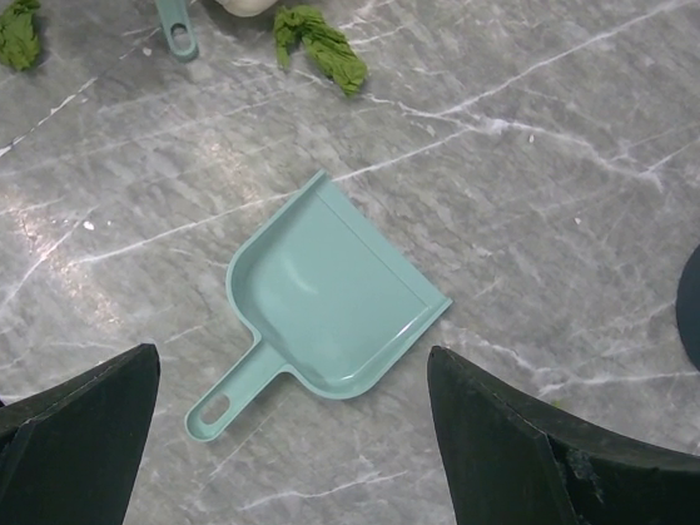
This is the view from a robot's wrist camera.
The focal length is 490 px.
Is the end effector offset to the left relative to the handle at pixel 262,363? no
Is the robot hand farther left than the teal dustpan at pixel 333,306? yes
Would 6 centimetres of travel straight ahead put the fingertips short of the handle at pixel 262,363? yes
